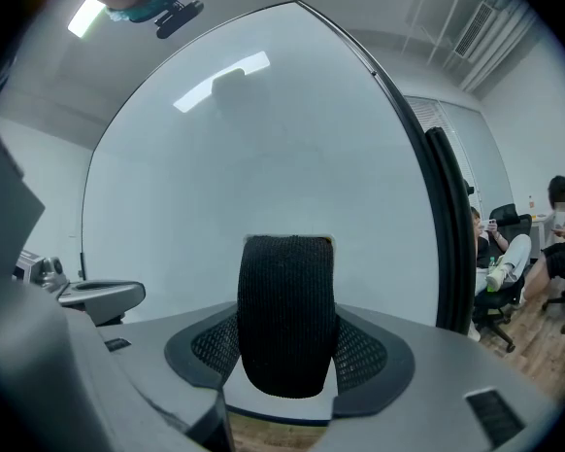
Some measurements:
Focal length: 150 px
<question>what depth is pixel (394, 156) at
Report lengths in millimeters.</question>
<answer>It's 99 millimeters away.</answer>
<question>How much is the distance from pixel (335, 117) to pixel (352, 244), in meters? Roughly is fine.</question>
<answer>~0.12 meters</answer>
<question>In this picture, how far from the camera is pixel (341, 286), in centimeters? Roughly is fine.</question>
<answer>11 centimeters, roughly.</answer>
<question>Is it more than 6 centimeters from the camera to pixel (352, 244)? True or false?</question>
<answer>True.</answer>
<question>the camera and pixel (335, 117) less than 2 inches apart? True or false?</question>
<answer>False.</answer>
